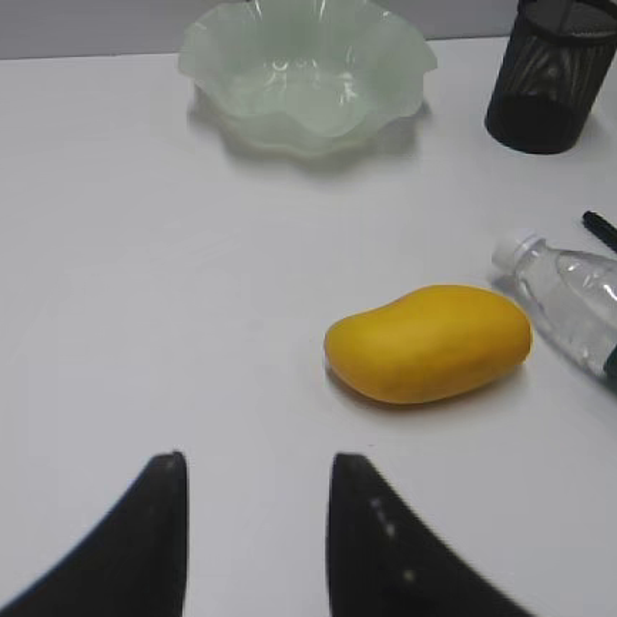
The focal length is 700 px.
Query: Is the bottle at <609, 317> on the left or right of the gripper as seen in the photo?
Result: Right
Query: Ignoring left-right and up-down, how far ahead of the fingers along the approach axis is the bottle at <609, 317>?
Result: Approximately 28.5 cm
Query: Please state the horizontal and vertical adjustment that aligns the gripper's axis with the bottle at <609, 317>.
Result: Right by 21.0 cm and down by 7.5 cm
